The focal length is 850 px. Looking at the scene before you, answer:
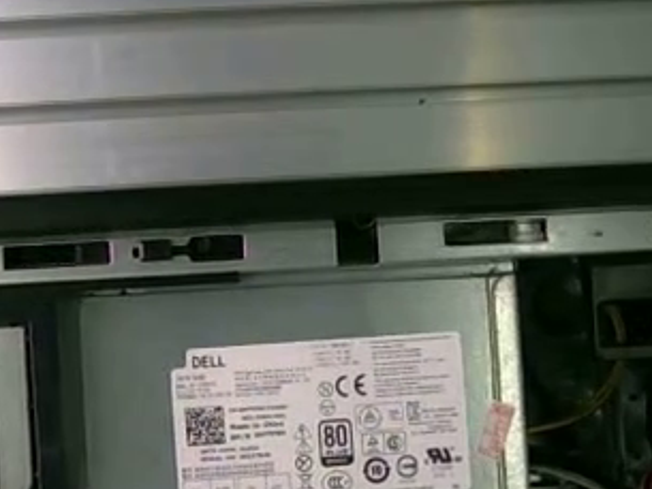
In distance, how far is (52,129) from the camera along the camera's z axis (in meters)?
0.373

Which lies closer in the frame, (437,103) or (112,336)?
(112,336)

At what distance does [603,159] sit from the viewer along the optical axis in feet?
1.363

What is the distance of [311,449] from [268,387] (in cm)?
2.0

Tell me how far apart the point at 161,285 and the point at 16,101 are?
198 mm

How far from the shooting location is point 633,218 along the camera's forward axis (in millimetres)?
233

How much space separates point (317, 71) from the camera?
15.67 inches

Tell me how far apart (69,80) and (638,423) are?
0.293m

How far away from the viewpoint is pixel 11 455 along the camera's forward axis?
195 mm

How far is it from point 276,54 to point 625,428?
0.742ft

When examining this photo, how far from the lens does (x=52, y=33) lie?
37.8 cm

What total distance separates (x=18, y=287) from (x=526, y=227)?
13.0 cm

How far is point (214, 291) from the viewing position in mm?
220

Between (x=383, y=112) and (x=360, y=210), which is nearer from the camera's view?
(x=360, y=210)

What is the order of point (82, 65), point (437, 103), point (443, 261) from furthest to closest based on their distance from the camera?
point (437, 103) → point (82, 65) → point (443, 261)

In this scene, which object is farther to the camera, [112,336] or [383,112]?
[383,112]

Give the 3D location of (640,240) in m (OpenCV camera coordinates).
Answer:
(0.079, 0.000, 0.233)

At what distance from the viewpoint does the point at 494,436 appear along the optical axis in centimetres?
22.9

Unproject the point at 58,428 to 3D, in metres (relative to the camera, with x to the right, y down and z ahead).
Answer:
(-0.066, 0.045, 0.200)

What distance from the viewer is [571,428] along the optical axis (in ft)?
1.267

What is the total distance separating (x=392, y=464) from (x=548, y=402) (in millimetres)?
183

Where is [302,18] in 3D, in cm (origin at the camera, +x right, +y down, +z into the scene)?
(-1.2, -10.2, 40.0)

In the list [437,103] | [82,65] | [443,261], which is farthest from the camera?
[437,103]
